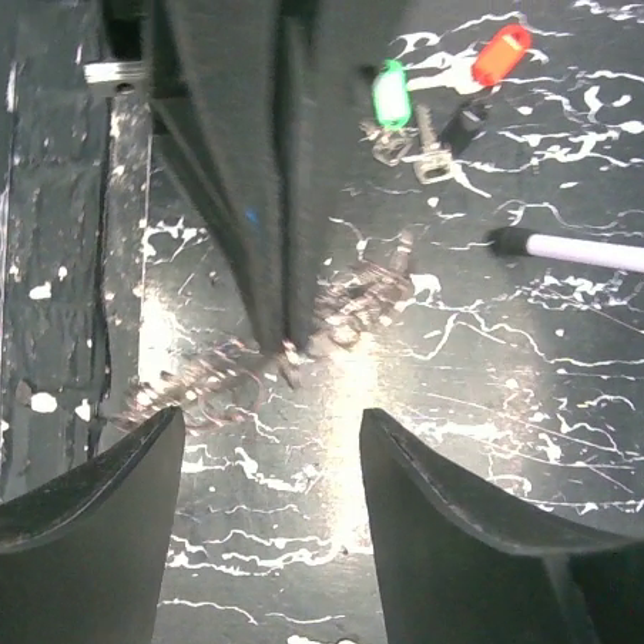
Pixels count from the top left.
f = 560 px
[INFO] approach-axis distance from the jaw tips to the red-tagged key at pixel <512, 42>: 323mm
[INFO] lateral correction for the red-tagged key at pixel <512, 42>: Right by 162mm
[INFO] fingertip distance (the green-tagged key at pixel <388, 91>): 309mm
